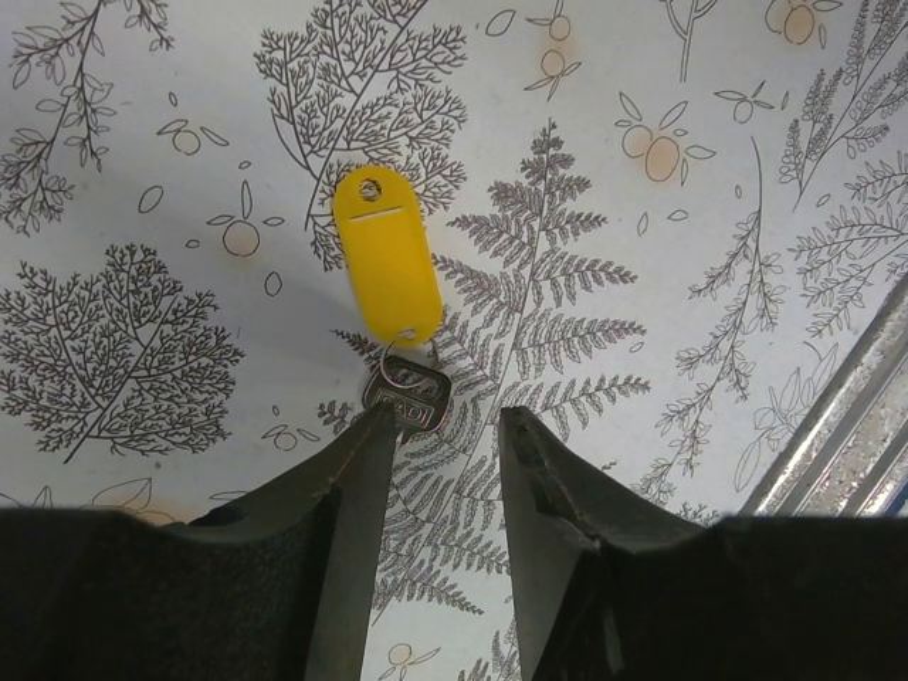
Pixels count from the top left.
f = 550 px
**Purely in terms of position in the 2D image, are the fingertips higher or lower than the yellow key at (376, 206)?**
In the 2D image, the fingertips appear lower than the yellow key at (376, 206).

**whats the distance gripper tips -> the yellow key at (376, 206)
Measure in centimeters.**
The gap from the gripper tips to the yellow key at (376, 206) is around 5.8 cm.

